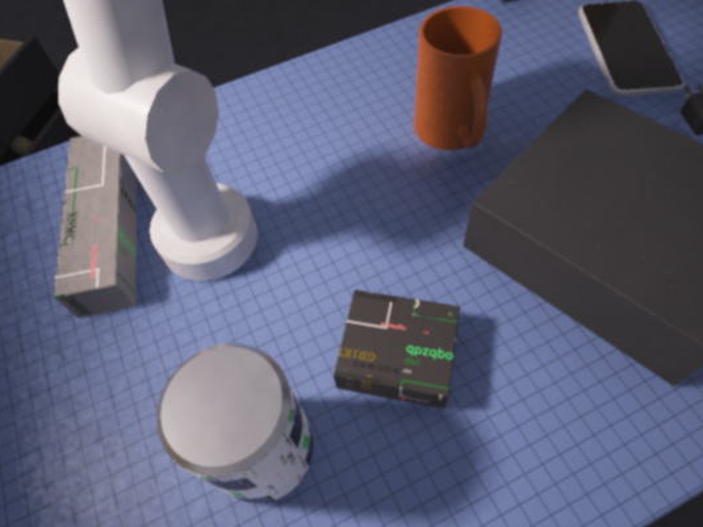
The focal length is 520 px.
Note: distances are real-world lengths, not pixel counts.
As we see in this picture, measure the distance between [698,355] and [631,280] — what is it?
63 mm

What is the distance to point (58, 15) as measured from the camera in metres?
2.31

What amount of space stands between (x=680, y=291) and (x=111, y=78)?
0.38m

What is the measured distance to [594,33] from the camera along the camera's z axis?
0.58 meters

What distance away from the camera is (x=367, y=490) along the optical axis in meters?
0.35

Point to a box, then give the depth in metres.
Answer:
(631, 233), 0.380 metres

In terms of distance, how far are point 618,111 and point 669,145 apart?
0.05 metres

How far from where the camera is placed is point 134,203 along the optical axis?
496 mm

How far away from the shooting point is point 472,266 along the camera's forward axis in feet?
1.46

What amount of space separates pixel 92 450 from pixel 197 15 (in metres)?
2.26

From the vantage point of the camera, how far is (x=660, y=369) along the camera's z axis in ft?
1.24

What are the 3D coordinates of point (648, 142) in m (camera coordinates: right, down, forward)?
(0.238, -0.096, 0.425)

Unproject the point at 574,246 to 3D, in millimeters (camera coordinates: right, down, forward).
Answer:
(160, -12, 377)

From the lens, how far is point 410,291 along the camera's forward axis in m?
0.43

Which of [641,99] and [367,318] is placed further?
[641,99]

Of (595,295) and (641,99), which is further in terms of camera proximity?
(641,99)

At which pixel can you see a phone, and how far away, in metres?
[630,49], 0.566 metres

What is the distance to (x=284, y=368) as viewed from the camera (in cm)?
40.5
